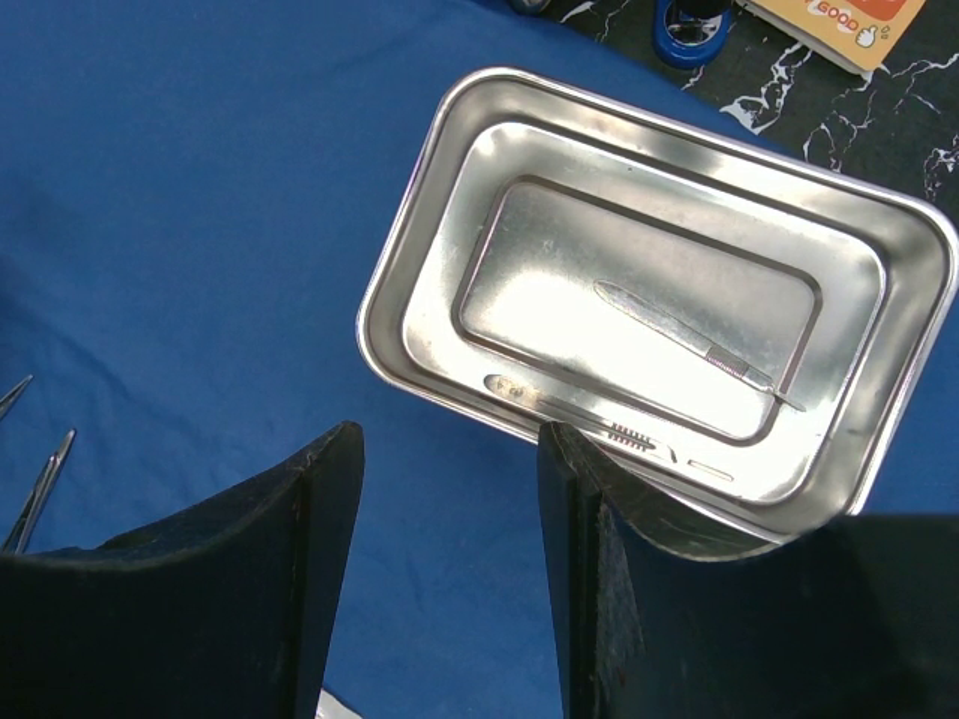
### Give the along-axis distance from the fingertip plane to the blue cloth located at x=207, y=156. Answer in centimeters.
Counting only the direction the gripper points, the blue cloth located at x=207, y=156 is ahead of the jaw tips by 23.1 centimeters.

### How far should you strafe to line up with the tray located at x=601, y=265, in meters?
Measured left/right from the fingertips, the tray located at x=601, y=265 sits 0.074 meters to the right.

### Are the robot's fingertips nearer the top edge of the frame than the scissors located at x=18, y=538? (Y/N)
Y.

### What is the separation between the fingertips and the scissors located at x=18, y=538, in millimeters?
Measured from the fingertips, the scissors located at x=18, y=538 is 356 millimeters away.

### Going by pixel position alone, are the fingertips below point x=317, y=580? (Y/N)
N.

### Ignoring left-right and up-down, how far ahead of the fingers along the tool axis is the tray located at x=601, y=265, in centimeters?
The approach depth from the fingertips to the tray located at x=601, y=265 is about 15.3 centimeters.

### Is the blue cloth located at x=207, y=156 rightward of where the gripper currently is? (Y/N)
N

